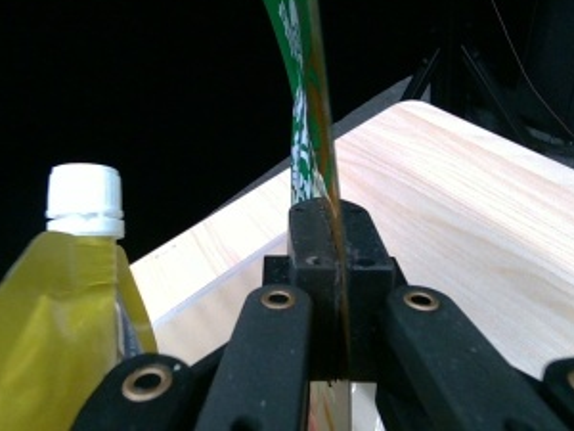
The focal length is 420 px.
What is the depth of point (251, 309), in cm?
6.9
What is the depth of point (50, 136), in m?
0.76
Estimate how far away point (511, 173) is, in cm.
34.1
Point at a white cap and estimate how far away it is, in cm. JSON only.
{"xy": [85, 205], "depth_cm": 11.7}
